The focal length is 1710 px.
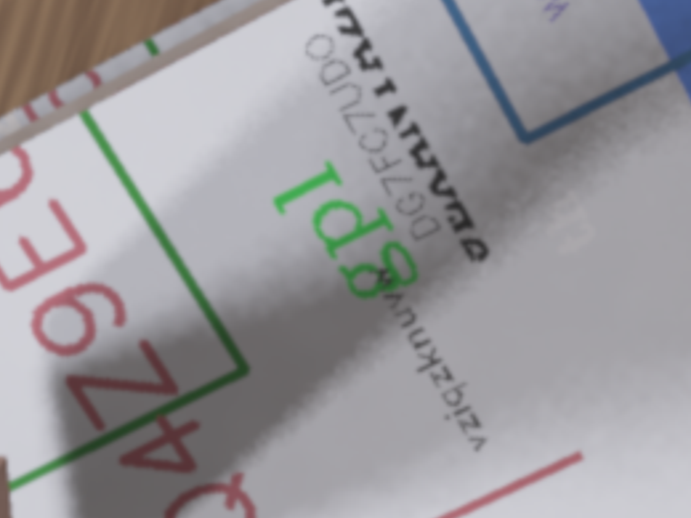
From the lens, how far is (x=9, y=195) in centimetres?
12.9

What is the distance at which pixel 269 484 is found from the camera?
135mm

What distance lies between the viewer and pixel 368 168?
12.5cm

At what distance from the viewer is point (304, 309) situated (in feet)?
0.426

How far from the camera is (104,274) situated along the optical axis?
13.0 centimetres
